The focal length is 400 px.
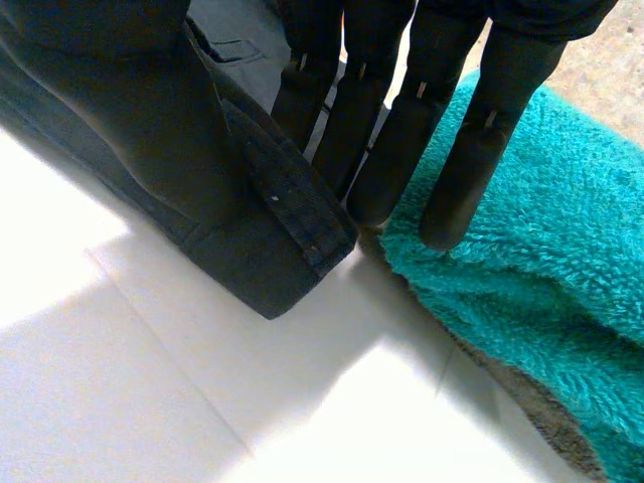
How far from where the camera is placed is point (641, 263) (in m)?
0.104

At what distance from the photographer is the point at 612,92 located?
47.7 cm

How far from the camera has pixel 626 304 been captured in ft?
0.334

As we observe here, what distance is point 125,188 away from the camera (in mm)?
112

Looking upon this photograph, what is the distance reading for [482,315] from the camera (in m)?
0.132

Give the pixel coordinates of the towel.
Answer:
[532, 252]

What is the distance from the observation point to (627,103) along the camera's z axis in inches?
18.64

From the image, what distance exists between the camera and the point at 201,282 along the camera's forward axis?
4.79 inches
